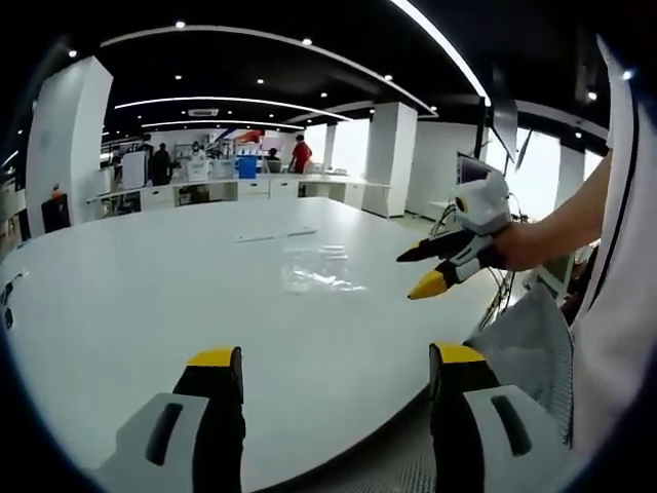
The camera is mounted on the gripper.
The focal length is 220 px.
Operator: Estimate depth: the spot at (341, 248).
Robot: 64.2 centimetres
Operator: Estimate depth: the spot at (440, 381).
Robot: 7.2 centimetres
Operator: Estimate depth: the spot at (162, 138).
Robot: 442.0 centimetres
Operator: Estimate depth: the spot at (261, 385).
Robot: 20.9 centimetres
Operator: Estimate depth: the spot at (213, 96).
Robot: 355.0 centimetres
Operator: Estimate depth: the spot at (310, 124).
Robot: 580.0 centimetres
